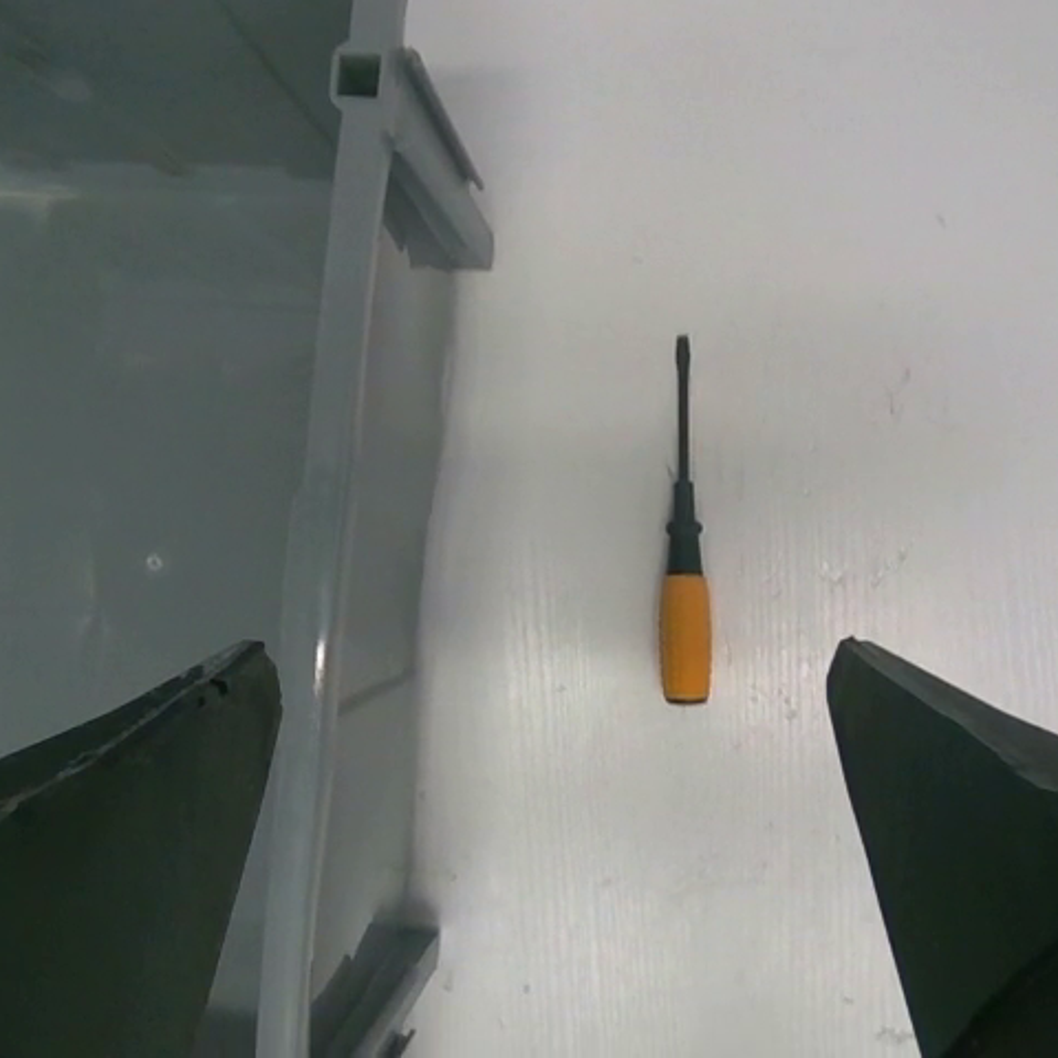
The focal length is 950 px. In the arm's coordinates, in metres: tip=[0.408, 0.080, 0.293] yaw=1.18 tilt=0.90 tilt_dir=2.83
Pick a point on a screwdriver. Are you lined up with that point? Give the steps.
Screwdriver: at (682, 596)
Where the gripper would land if it went straight down: (622, 587)
Gap right in the image ≈ 0.026 m
Gap up in the image ≈ -0.003 m
Image right, in the arm's axes = (cos(yaw), sin(yaw)) = (cos(1.18), sin(1.18)) = (0.381, 0.925)
Image up, in the arm's axes = (-sin(yaw), cos(yaw)) = (-0.925, 0.381)
Move = gap right × image right + gap up × image up = 0.026 × (0.381, 0.925) + (-0.003) × (-0.925, 0.381) = (0.013, 0.023) m
Target = tip + move = (0.408, 0.080) + (0.013, 0.023) = (0.421, 0.103) m
Length of the move = √(0.013² + 0.023²) = 0.026 m
Lined up (within 0.02 m)? 0.026 ≥ 0.02, so no
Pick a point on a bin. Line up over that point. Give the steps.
Bin: at (51, 243)
Where the gripper would land if it went straight down: (622, 587)
Gap right in the image ≈ -0.274 m
Gap up in the image ≈ 0.165 m
Image right, in the arm's axes = (cos(yaw), sin(yaw)) = (cos(1.18), sin(1.18)) = (0.381, 0.925)
Image up, in the arm's axes = (-sin(yaw), cos(yaw)) = (-0.925, 0.381)
Move = gap right × image right + gap up × image up = -0.274 × (0.381, 0.925) + 0.165 × (-0.925, 0.381) = (-0.257, -0.191) m
Target = tip + move = (0.408, 0.080) + (-0.257, -0.191) = (0.151, -0.111) m
Length of the move = √((-0.257)² + (-0.191)²) = 0.320 m
Lined up to begin with (within 0.02 m)? 0.320 ≥ 0.02, so no
